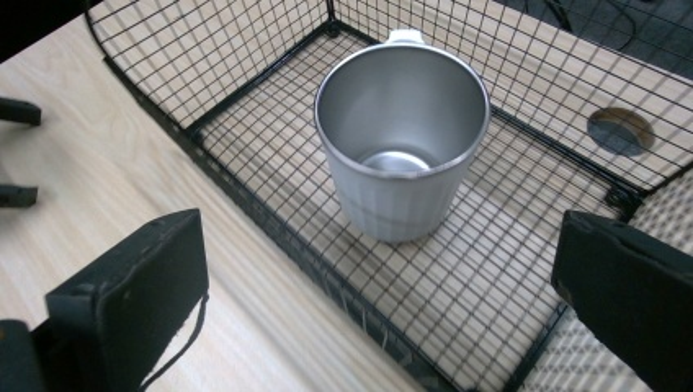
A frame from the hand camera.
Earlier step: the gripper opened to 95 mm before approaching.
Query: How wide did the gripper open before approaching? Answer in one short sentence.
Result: It opened to 95 mm.
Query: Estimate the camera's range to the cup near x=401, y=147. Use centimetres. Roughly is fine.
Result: The depth is 28 cm.
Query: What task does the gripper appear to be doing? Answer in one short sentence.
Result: It seems to be placing a metal cup into a wire basket or picking it up from there.
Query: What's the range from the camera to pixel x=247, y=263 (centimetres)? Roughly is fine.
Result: I'd estimate 27 cm.
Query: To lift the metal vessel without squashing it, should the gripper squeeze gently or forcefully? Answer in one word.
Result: Gently
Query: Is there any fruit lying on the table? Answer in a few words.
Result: No, there isn't any.
